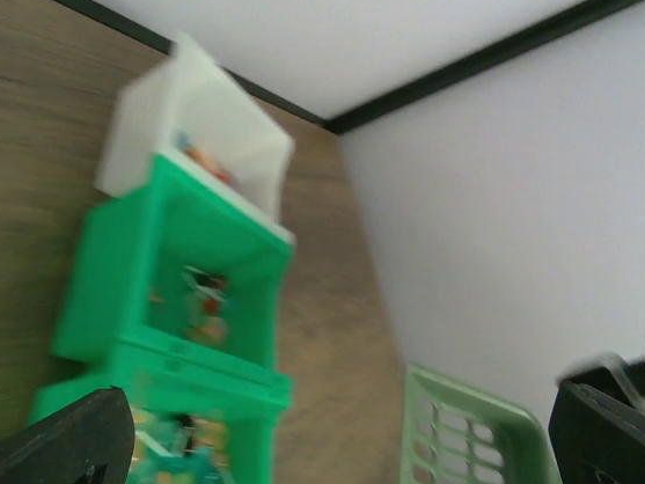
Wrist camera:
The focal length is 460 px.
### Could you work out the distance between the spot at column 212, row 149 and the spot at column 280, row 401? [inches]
9.9

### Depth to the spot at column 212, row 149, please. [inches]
17.5

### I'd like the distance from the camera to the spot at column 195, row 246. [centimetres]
36.4

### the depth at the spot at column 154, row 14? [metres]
0.447

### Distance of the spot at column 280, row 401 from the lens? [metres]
0.314

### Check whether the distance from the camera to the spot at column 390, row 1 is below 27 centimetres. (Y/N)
N

